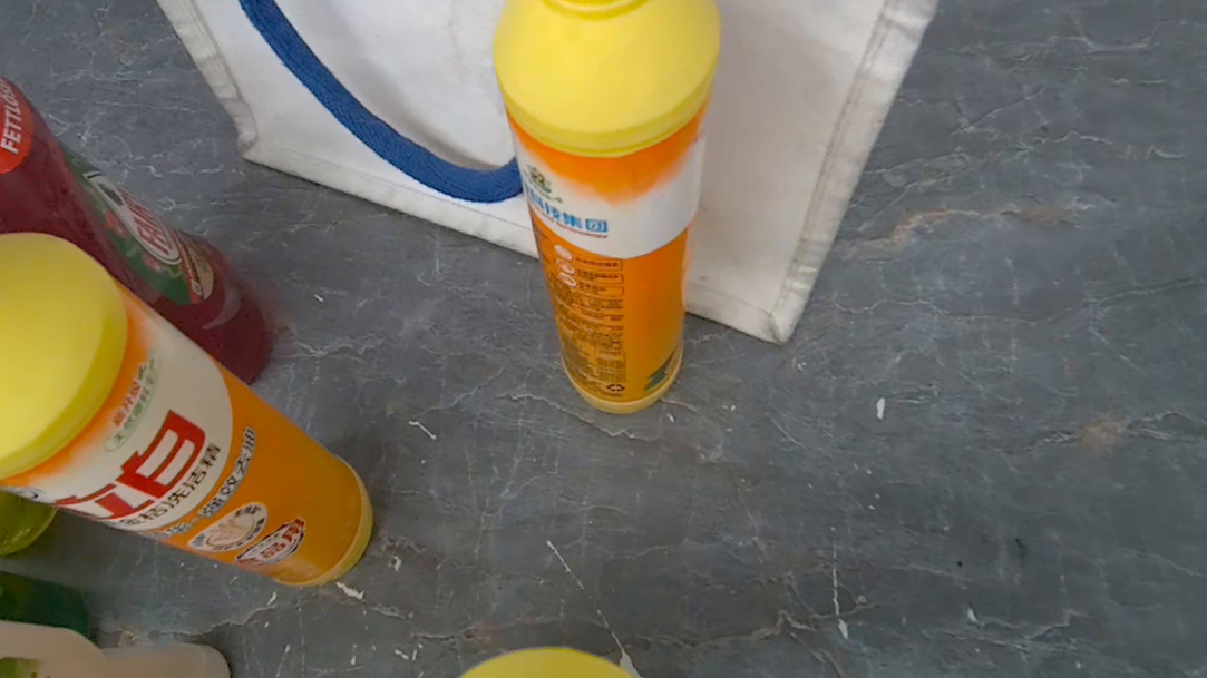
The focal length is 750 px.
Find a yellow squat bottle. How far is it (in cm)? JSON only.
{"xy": [607, 42], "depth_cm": 15.8}
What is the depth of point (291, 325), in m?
0.388
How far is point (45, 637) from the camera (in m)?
0.225
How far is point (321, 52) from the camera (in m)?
0.322
